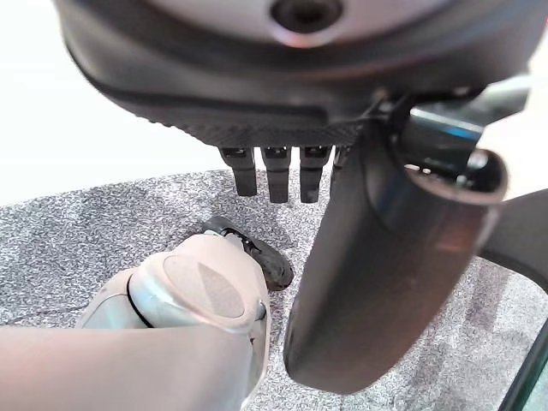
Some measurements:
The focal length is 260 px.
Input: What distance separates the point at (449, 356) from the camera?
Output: Maybe 569 mm.
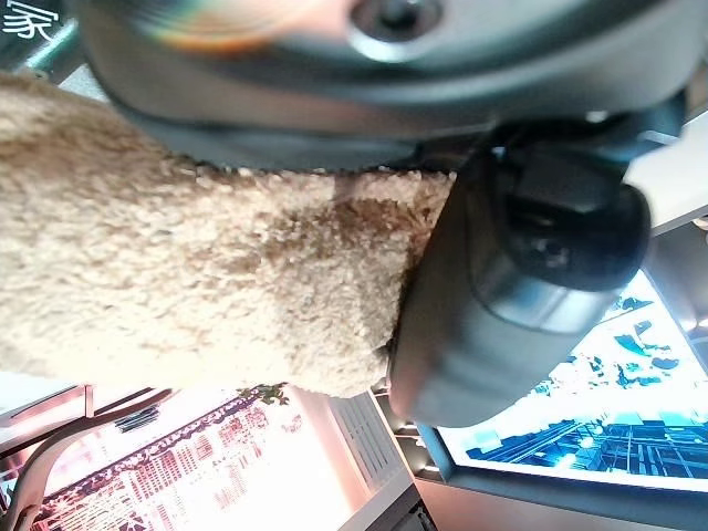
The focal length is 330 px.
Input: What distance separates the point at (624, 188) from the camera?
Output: Maybe 67 mm.
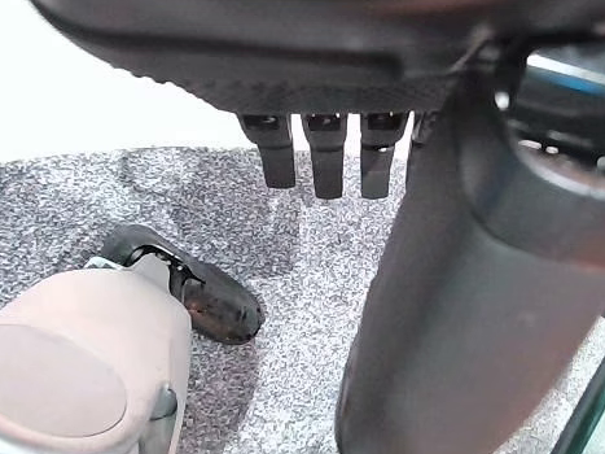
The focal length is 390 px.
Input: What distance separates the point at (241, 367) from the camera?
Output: Maybe 517 mm.
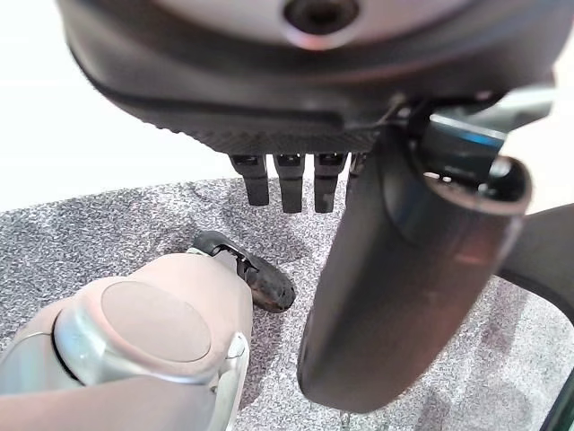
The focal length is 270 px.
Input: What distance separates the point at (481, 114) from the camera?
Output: Maybe 53 mm.
